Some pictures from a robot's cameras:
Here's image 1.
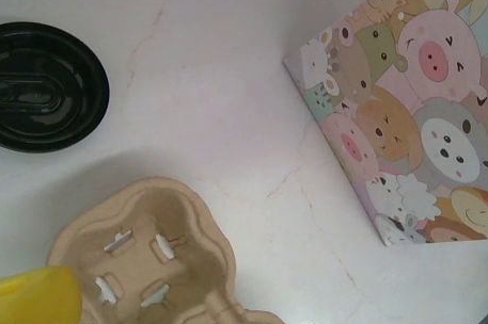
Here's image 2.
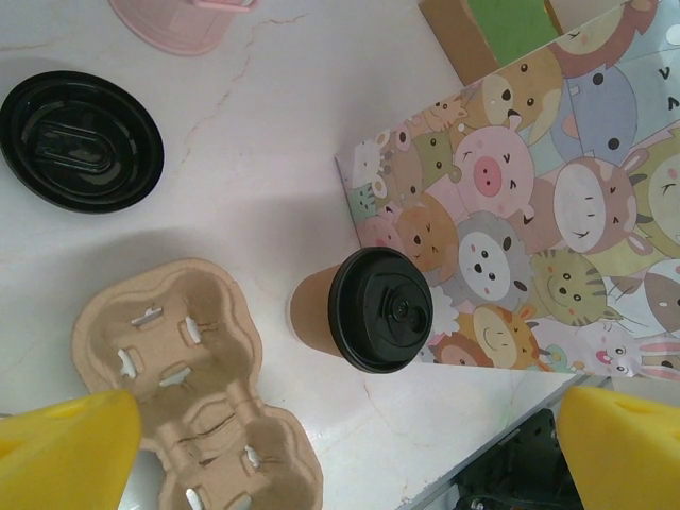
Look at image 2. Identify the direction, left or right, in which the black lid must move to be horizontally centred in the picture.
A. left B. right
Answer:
B
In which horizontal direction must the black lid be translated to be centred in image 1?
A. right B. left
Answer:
A
